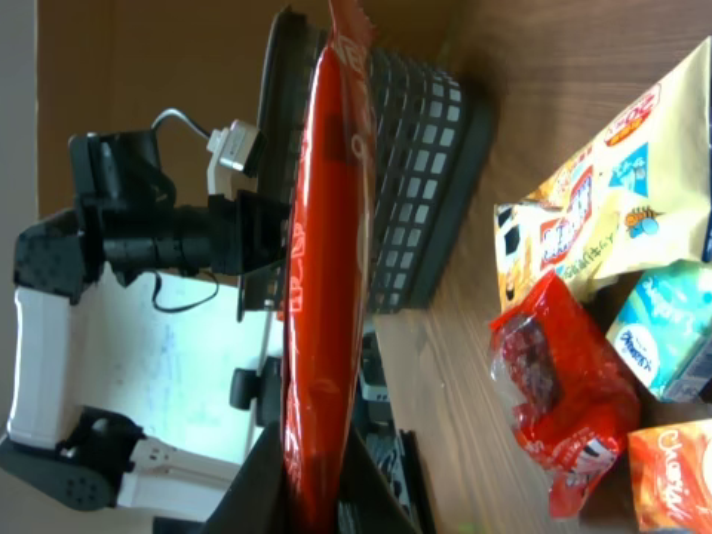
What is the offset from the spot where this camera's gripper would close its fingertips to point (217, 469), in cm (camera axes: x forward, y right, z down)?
(43.2, -14.7, 19.3)

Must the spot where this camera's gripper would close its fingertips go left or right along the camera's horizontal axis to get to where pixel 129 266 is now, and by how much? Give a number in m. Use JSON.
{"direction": "left", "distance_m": 0.189}

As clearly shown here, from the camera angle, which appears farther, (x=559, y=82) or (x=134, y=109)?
(x=134, y=109)

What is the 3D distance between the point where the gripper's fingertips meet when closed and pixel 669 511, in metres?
0.226

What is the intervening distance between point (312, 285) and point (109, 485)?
499mm

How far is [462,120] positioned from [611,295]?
1.034ft

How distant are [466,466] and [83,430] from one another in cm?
40.7

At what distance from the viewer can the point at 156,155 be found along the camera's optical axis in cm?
40.1

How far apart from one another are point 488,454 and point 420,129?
1.199ft

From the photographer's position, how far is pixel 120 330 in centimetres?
280.4

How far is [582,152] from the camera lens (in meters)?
0.349

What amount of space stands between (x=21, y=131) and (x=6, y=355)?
117.7cm

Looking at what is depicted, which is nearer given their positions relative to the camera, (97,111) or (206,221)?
(206,221)

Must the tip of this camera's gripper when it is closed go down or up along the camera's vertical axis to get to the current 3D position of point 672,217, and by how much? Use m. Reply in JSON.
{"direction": "up", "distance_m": 0.060}

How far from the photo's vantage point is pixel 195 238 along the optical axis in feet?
1.291

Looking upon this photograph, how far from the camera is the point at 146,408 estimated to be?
3031 millimetres

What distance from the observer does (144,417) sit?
3.052 metres

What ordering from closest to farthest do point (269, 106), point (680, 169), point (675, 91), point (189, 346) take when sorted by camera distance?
point (680, 169), point (675, 91), point (269, 106), point (189, 346)

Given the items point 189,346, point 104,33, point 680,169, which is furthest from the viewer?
point 189,346

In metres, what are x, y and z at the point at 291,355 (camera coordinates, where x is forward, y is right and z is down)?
(0.073, -0.010, 0.013)

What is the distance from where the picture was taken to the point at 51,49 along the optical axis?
0.810m

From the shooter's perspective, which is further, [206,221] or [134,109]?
[134,109]

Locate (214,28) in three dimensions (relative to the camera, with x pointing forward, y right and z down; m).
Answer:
(0.823, -0.250, -0.420)

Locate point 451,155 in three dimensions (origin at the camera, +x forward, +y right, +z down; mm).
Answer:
(604, 116, -138)

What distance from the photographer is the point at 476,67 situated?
0.683 meters

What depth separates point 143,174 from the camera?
394 mm

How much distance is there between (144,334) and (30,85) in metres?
1.504
